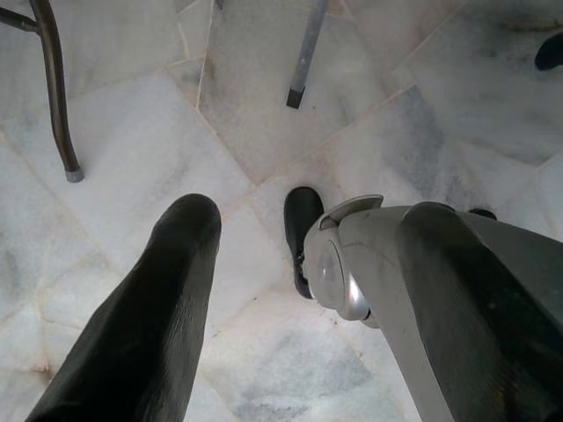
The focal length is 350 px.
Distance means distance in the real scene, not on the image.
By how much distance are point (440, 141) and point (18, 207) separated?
27.77 inches

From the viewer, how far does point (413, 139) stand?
0.589m

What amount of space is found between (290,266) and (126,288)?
0.540 m

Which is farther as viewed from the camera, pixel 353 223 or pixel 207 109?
pixel 207 109

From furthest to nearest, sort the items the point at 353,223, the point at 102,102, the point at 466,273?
the point at 102,102, the point at 353,223, the point at 466,273

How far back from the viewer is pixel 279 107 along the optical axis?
22.68 inches

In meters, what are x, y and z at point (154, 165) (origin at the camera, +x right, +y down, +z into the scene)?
(-0.213, -0.076, 0.575)

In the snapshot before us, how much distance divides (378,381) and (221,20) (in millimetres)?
660

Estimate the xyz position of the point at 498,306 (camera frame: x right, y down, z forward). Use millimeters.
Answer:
(39, 17, 64)

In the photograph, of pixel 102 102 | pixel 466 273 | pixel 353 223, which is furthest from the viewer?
pixel 102 102

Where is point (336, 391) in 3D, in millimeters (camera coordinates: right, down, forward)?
(89, 312, 614)

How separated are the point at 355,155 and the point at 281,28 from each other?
23.6 cm

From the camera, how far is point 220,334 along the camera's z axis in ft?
1.978

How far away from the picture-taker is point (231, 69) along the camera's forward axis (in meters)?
0.568

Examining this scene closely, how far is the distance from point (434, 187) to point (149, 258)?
594 millimetres

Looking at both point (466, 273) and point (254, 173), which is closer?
point (466, 273)

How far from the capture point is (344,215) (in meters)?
0.299

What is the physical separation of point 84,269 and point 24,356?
0.184 meters

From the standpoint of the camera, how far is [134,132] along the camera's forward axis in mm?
569

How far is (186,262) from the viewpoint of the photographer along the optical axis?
72mm

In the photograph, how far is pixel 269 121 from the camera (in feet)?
1.895

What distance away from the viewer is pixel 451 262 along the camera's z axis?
0.076m

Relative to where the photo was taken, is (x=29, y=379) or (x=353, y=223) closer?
(x=353, y=223)
